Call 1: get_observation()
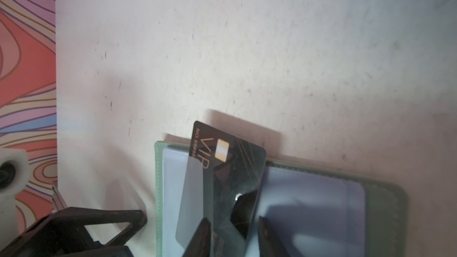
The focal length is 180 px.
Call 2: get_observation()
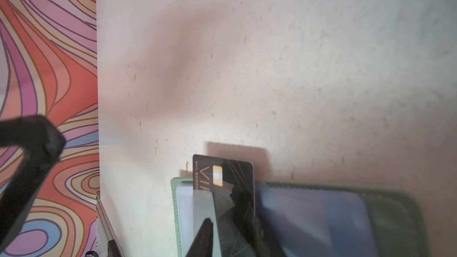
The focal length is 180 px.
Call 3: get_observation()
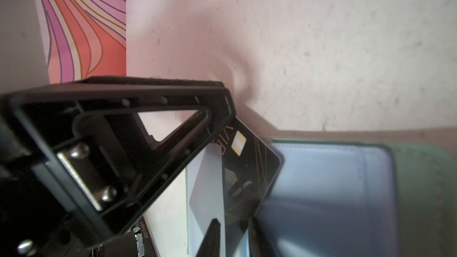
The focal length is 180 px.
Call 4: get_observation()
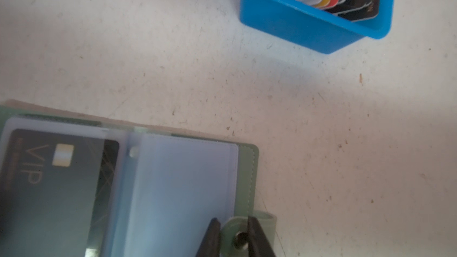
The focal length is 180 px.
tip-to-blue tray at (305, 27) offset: right: 4.9 cm / up: 8.7 cm / forward: 6.7 cm
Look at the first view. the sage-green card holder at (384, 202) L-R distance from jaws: right: 6.1 cm
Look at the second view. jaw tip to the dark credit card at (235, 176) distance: 2.4 cm
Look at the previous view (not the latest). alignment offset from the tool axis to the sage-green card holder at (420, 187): right: 5.5 cm / up: 4.9 cm
